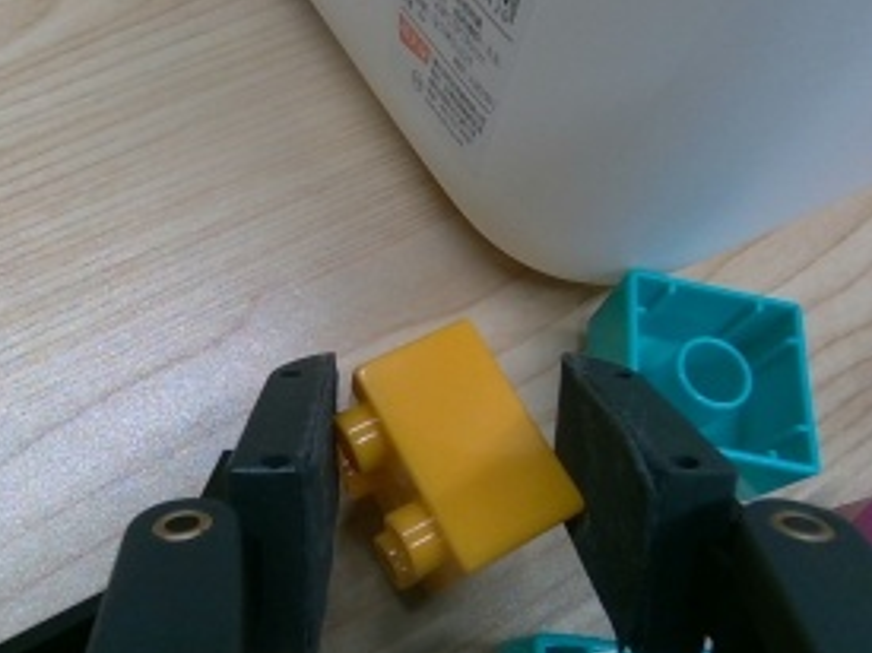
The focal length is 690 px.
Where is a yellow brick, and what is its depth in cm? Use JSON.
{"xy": [455, 448], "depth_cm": 8.5}
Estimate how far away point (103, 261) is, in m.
0.13
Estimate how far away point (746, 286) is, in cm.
14.9
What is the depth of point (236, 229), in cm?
13.8
